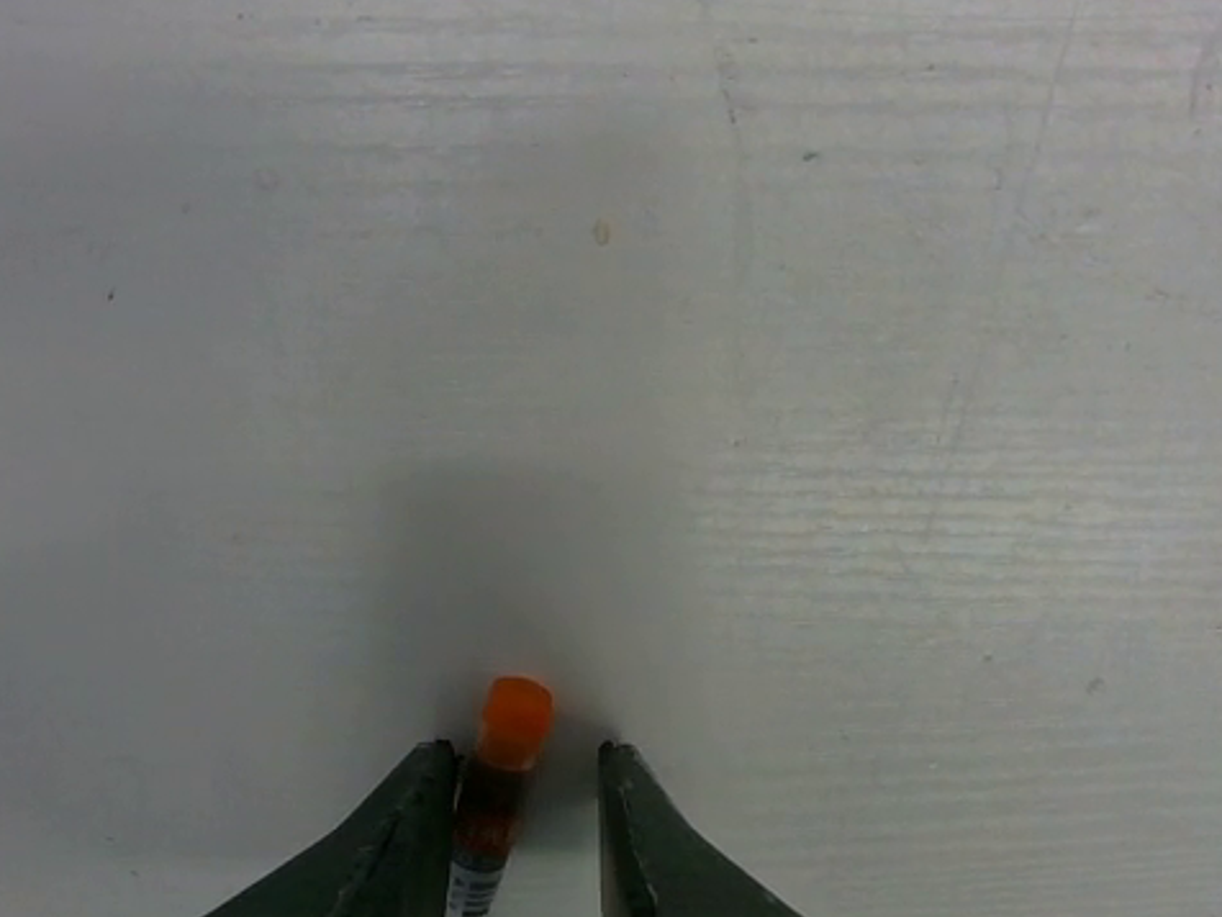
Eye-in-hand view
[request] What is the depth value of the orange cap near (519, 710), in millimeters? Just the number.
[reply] 142
